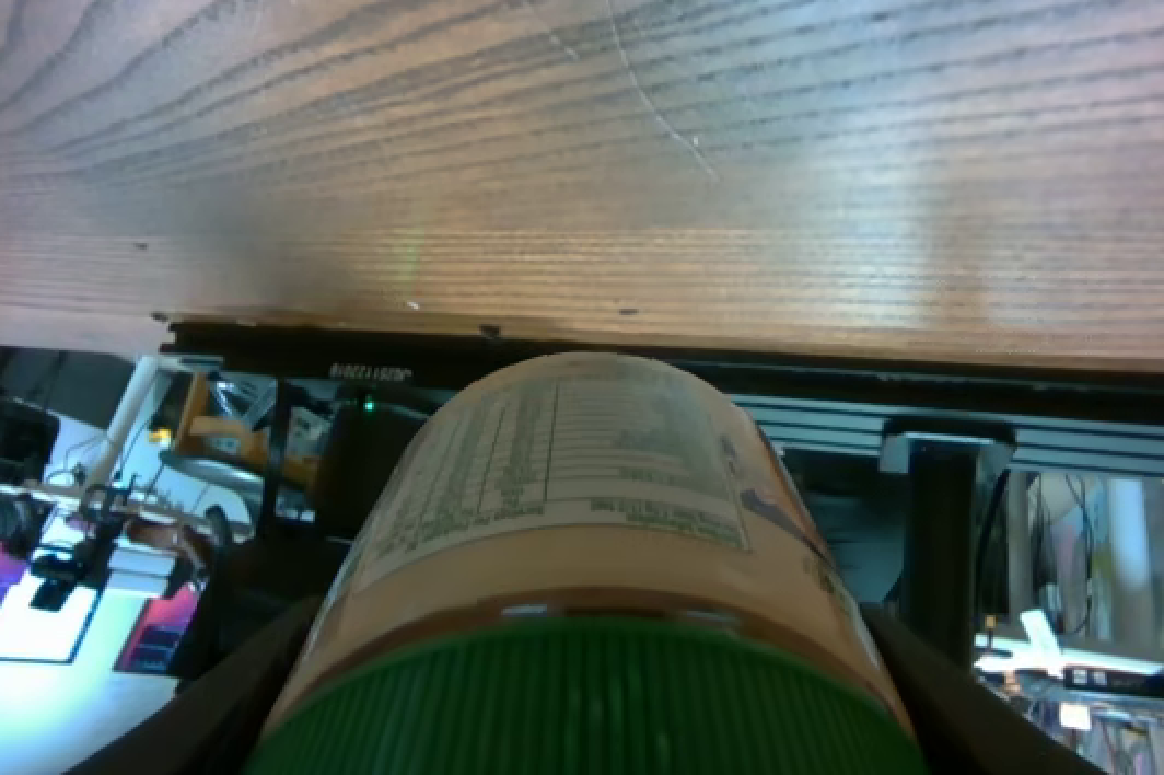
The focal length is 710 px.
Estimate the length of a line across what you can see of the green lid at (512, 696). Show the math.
True size ≈ 5.1 cm
Edges: (313, 696), (867, 696)
Size in the image = 867 - 313 = 554 px
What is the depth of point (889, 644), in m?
0.089
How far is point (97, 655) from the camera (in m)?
2.889
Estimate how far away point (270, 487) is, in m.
0.328
